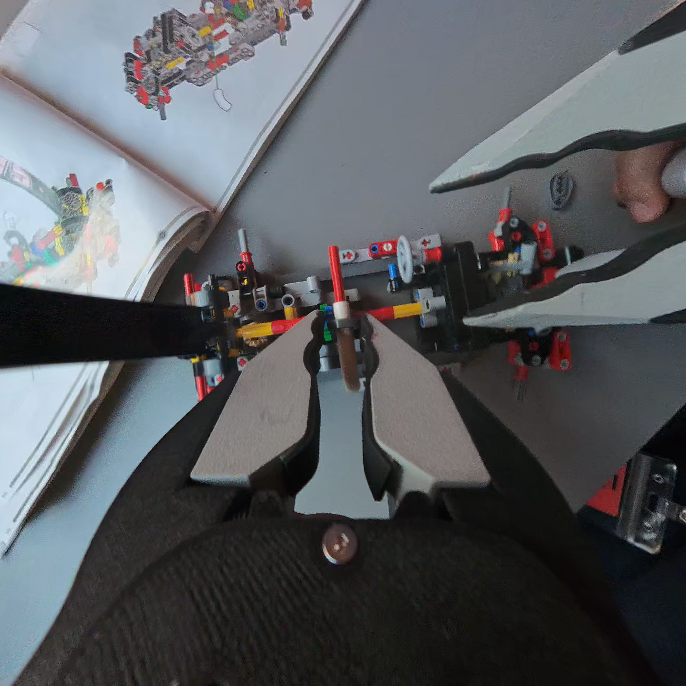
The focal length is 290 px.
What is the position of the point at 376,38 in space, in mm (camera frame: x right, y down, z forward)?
(23, -209, 197)

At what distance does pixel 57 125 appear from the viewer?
17.5cm

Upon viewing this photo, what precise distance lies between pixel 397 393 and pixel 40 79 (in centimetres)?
31.5

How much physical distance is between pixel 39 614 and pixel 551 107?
39.8 cm

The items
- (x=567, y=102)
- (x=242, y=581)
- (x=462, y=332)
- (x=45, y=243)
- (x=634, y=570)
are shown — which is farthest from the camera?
(x=634, y=570)

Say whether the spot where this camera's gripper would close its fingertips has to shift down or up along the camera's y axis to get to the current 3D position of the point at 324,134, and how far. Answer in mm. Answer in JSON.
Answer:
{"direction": "up", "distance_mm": 129}

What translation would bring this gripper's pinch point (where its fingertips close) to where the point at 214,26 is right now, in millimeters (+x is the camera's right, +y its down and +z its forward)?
(-88, -201, 45)

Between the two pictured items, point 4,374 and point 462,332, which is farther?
point 4,374

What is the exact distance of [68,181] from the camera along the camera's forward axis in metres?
0.175

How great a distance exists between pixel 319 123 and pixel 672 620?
1.358 feet

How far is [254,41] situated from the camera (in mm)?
196

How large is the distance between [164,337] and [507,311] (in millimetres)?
143

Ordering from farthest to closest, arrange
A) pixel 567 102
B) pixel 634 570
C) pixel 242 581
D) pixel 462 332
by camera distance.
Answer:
pixel 634 570, pixel 462 332, pixel 567 102, pixel 242 581

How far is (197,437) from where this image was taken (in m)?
0.073

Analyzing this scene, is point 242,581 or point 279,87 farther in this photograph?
point 279,87

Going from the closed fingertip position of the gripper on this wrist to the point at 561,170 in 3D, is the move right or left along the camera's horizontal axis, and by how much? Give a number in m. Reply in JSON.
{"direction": "right", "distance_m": 0.147}

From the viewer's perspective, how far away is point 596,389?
0.191m

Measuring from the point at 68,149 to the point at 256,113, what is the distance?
0.116 meters

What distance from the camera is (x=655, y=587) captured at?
20.8 cm

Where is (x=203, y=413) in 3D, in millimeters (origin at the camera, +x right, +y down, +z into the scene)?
(-39, 19, 80)

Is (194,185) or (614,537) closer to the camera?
(194,185)

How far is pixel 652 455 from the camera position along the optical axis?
25.3 cm

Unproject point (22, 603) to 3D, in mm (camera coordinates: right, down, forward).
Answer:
(-219, 178, 197)

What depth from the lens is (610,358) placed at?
191 millimetres

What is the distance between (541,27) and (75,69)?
1.040 ft

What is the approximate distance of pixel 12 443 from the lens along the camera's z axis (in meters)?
0.187

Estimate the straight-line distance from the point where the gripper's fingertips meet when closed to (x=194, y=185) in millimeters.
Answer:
143
